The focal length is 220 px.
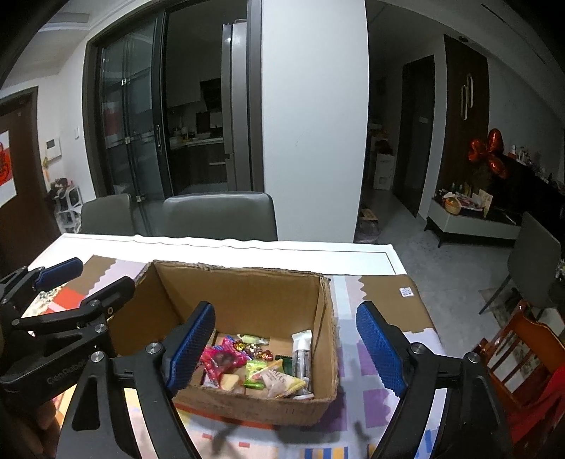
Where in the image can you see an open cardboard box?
(325, 311)

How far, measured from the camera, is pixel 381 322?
0.320 ft

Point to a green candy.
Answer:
(252,340)

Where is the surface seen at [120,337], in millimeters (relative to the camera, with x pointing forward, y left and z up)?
(178, 189, -107)

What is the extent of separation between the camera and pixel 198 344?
0.093 meters

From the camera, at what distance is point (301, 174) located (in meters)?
1.239

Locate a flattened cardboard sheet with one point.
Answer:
(388, 296)

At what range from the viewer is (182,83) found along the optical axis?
8.310 feet

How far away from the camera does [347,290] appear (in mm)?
428

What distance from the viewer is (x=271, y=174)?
49.21 inches

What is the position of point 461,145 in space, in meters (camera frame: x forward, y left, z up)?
(1.542, -1.826, 1.011)

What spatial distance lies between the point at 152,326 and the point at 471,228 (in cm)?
254.9

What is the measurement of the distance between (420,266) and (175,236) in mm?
1795

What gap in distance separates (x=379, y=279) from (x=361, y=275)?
4.3cm

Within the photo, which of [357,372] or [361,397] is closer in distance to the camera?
[361,397]

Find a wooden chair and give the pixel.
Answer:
[522,345]

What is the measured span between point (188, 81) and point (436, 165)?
12.114 ft

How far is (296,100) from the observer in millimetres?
1002

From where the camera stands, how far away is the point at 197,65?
7.727 feet

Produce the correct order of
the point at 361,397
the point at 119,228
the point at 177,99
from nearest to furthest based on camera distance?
the point at 361,397, the point at 119,228, the point at 177,99

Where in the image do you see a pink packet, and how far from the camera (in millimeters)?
(220, 360), 268 millimeters

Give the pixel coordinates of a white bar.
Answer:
[301,353]

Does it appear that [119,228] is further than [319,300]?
Yes
